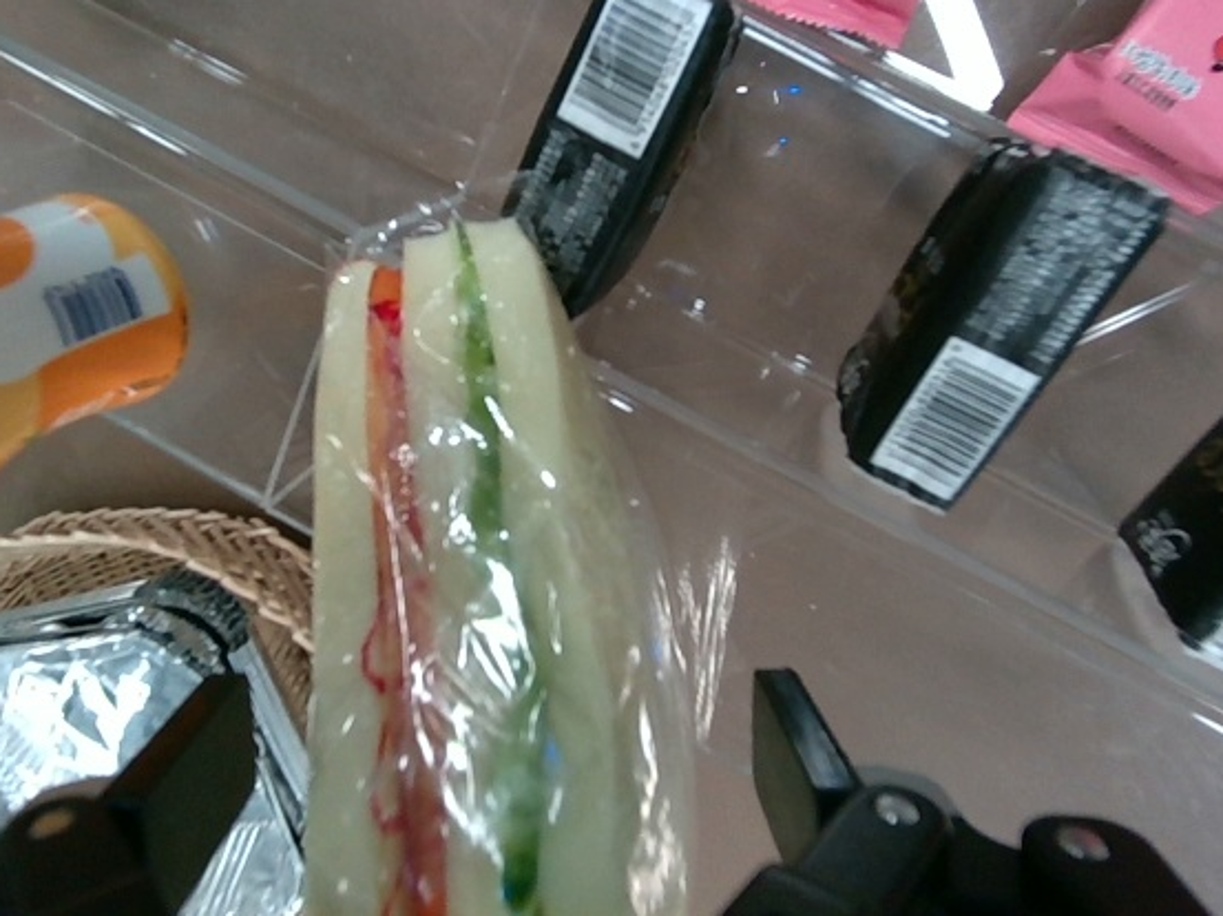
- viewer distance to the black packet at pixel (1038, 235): 0.161m.
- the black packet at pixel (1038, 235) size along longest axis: 0.074m.
